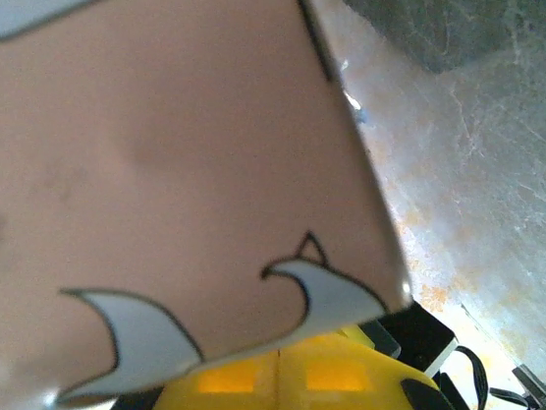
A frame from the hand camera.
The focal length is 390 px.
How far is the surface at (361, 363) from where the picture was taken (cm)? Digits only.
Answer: 7.1
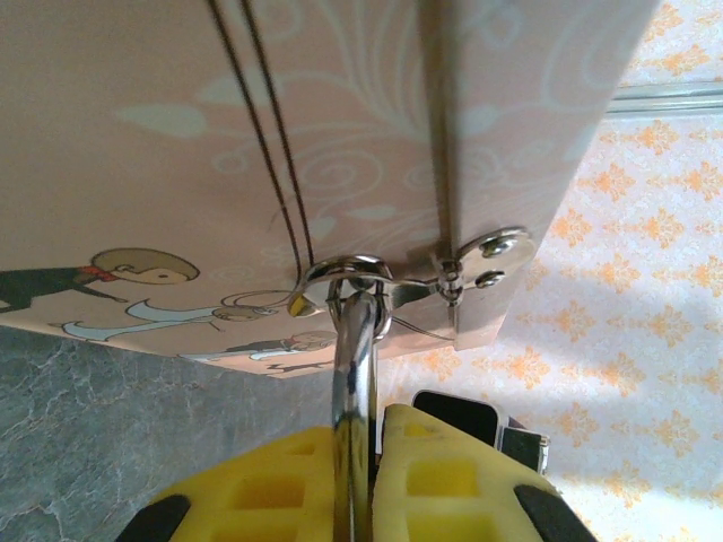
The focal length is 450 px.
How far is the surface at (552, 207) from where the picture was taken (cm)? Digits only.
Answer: 7.9
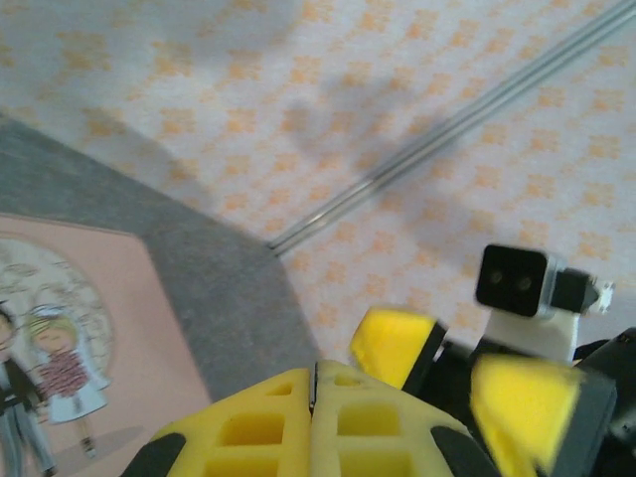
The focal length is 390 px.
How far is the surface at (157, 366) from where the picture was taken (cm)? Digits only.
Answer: 28.3
